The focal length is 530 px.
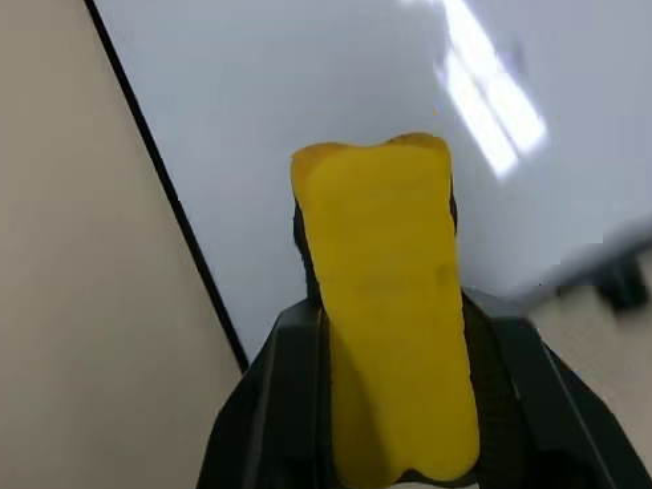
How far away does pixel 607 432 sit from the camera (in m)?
0.063

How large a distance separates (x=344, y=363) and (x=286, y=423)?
0.019m

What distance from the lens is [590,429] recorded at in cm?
6.3

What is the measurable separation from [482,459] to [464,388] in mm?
10

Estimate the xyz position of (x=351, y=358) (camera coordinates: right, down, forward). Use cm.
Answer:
(0.4, 1.8, 8.1)

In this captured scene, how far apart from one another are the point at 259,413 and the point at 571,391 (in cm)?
4.0

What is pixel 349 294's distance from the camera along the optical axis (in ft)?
0.279

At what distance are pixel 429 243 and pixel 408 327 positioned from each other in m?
0.015

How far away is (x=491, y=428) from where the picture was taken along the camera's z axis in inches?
2.83

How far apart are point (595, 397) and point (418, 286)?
30 mm

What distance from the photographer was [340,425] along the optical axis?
7.9 cm

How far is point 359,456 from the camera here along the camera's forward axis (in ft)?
0.254

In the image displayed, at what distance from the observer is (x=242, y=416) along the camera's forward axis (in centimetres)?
6.7

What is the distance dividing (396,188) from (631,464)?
5.4cm

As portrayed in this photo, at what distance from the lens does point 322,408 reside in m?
0.067

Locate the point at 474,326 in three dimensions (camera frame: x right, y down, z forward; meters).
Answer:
(0.024, 0.013, 0.083)

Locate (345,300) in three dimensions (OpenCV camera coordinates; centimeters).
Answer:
(0.3, 0.9, 8.5)

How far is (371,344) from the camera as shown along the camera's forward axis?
81 mm
